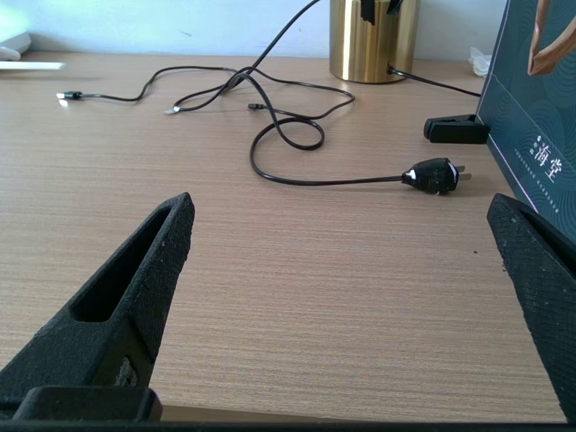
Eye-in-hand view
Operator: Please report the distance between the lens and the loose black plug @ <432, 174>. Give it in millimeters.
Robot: 298 millimeters.
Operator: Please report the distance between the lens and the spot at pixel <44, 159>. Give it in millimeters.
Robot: 380 millimeters.
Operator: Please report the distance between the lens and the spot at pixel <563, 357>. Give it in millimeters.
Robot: 79 millimeters.
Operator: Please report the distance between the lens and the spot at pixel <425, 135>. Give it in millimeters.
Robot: 380 millimeters.
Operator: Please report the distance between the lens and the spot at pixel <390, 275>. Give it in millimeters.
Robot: 245 millimeters.
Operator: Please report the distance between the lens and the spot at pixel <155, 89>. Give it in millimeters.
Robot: 511 millimeters.
